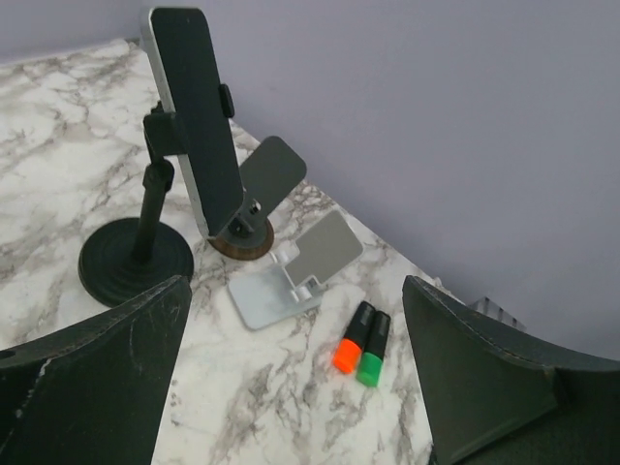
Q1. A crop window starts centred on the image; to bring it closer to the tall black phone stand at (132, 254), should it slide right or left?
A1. Left

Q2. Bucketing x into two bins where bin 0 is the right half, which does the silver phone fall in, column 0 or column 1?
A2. Column 1

